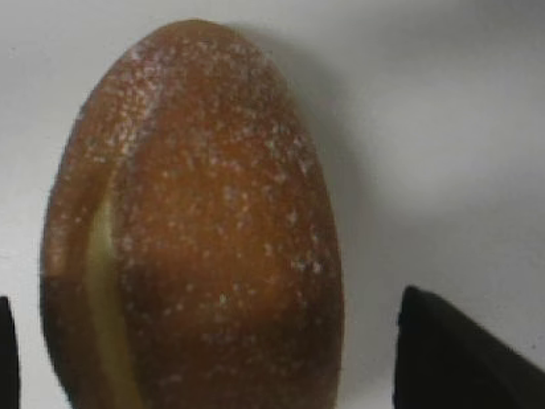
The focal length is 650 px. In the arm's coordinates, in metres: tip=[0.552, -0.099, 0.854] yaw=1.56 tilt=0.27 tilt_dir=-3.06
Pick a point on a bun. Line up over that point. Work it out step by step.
Bun: pixel (197, 269)
Spot straight below the gripper: (205, 339)
Offset right in the picture ≈ -0.001 m
Offset up in the picture ≈ 0.015 m
Picture right, in the arm's axes = (cos(yaw), sin(yaw)) = (cos(1.56), sin(1.56)) = (0.011, 1.000)
Picture up, in the arm's axes = (-sin(yaw), cos(yaw)) = (-1.000, 0.011)
Move = offset right × picture right + offset up × picture up = -0.001 × (0.011, 1.000) + 0.015 × (-1.000, 0.011) = (-0.015, -0.001) m
Target = tip + move = (0.552, -0.099) + (-0.015, -0.001) = (0.537, -0.100) m
Length of the move = √((-0.015)² + (-0.001)²) = 0.015 m
Already lined up (within 0.02 m)? 0.015 < 0.02, so yes
